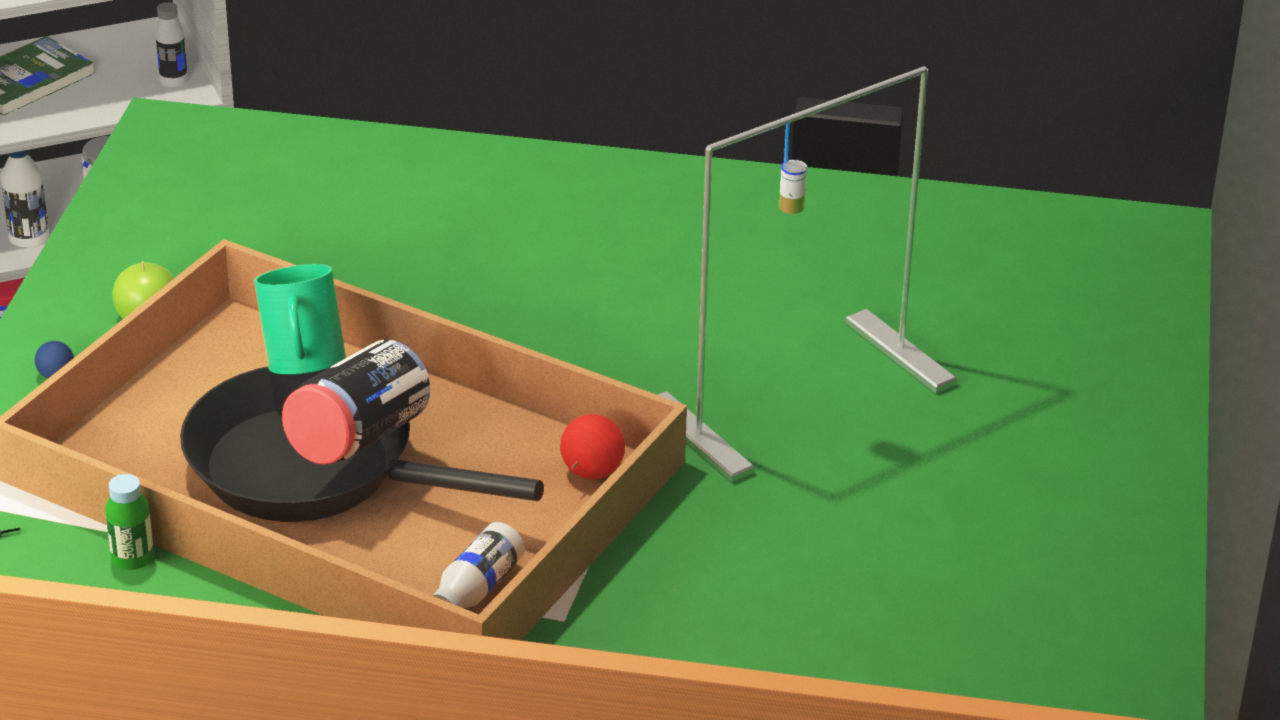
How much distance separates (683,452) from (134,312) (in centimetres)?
62.1

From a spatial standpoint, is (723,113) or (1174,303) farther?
(723,113)

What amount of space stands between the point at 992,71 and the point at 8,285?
1.88 m

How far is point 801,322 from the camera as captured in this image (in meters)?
3.28

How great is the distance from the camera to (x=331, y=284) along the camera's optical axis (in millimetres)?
3076

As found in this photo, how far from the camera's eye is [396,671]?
2.32 m

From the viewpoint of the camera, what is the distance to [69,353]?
3.15 metres

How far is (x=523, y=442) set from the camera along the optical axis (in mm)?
3088

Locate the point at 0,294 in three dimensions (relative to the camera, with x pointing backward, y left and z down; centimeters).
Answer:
(-448.9, 99.4, -10.2)

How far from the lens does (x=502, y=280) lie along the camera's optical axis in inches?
131.44

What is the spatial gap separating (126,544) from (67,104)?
156.2cm

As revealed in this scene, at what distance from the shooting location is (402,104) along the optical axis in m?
5.21

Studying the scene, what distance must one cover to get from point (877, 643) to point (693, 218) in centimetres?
77.2

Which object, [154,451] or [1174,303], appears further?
[1174,303]

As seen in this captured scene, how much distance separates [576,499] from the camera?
9.882 feet

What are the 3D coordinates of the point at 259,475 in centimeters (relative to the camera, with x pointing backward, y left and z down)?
(-302.9, 39.9, 12.1)

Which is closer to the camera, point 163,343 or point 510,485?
point 510,485
